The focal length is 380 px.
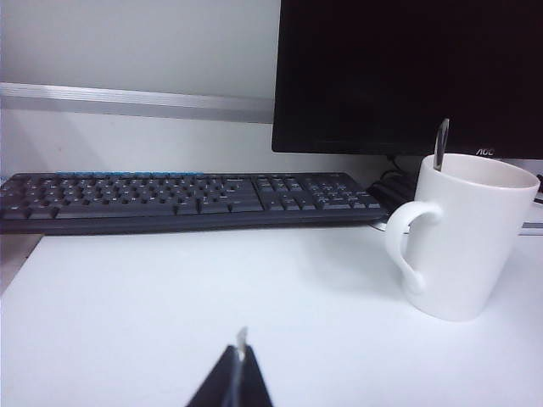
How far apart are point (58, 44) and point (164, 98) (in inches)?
6.23

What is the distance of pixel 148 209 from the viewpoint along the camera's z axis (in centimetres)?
41.2

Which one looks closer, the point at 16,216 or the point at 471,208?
the point at 471,208

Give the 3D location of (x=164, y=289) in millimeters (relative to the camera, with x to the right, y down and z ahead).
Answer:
(-97, 72, 328)

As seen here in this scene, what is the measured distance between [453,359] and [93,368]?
249 mm

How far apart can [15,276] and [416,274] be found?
33.7 cm

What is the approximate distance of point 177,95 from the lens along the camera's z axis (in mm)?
569

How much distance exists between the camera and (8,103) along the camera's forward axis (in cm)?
55.1

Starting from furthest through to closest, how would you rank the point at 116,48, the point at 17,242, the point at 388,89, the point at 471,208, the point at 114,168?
the point at 114,168 → the point at 116,48 → the point at 388,89 → the point at 17,242 → the point at 471,208

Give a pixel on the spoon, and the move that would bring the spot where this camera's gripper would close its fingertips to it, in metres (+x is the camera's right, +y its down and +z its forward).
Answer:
[441, 147], offset (0.130, -0.081, 0.192)

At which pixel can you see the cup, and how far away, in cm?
[462, 236], 29.1 cm

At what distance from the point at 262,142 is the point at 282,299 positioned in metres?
0.336

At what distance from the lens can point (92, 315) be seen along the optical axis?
0.292 m

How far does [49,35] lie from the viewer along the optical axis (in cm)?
53.6

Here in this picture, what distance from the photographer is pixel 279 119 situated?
439 millimetres

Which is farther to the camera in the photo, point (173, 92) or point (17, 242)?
point (173, 92)

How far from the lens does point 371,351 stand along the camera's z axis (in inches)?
11.17

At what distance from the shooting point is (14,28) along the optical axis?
0.526 m

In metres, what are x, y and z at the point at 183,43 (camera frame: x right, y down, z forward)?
(-0.138, -0.234, 0.562)

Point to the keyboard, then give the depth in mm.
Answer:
(187,199), 437 mm
